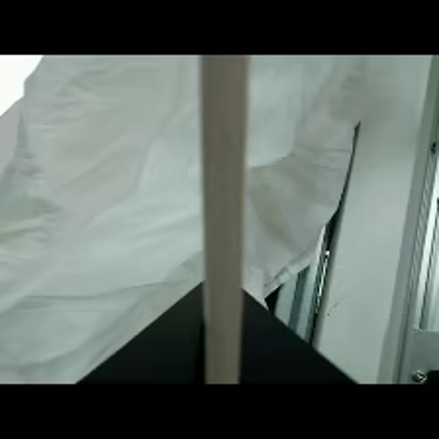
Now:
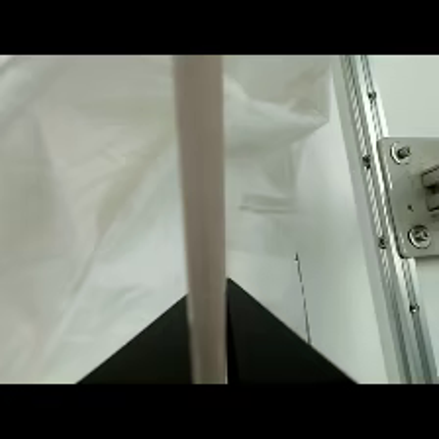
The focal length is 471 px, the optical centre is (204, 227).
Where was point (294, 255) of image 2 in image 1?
[351, 132]
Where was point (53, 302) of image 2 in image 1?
[164, 105]
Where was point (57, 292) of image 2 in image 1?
[168, 100]
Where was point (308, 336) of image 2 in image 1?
[343, 196]
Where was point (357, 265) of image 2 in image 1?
[404, 159]
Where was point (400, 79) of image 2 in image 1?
out of view
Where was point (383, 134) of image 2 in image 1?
out of view
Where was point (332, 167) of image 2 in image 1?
[408, 76]
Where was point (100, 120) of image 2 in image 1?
out of view
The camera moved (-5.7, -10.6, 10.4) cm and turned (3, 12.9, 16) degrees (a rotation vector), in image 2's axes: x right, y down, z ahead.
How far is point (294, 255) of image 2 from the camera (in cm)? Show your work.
Match in image 1: (351, 132)
Lens distortion: small
Without the rotation = (351, 132) rotated by (-3, -12.9, -16) degrees = (214, 140)
Shift in y = 140 − 255 = -115 px
Pixels from centre = 140 − 227 = -87 px
Depth = (focal length × move down − pixels from centre × move ahead) ÷ shift = (471 × (-10.6) − (-87) × 10.4) ÷ (-115) = (-4992.6 − (-904.8)) ÷ (-115) = -4087.8 ÷ (-115) = 35.5 cm
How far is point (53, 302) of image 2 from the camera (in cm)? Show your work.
Match in image 1: (164, 105)
Lens distortion: small
Without the rotation = (164, 105) rotated by (-3, -12.9, -16) degrees = (25, 156)
Shift in y = 156 − 302 = -146 px
Pixels from centre = 156 − 227 = -71 px
Depth = (focal length × move down − pixels from centre × move ahead) ÷ shift = (471 × (-10.6) − (-71) × 10.4) ÷ (-146) = (-4992.6 − (-738.4)) ÷ (-146) = -4254.2 ÷ (-146) = 29.1 cm
